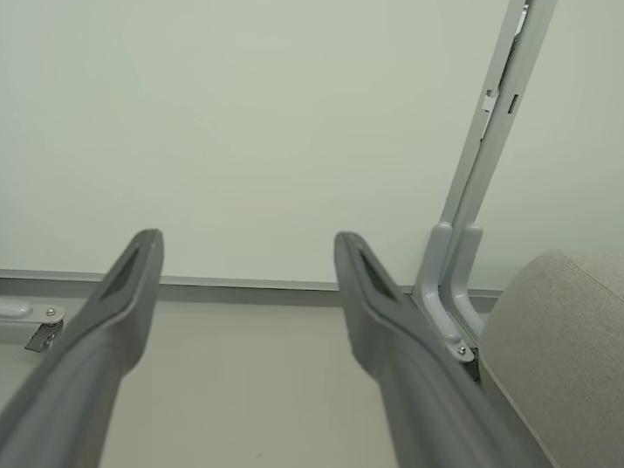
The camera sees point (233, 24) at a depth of 0.64 meters.
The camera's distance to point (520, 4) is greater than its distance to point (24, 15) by 0.18 meters.
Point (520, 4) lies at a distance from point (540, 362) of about 0.56 meters.
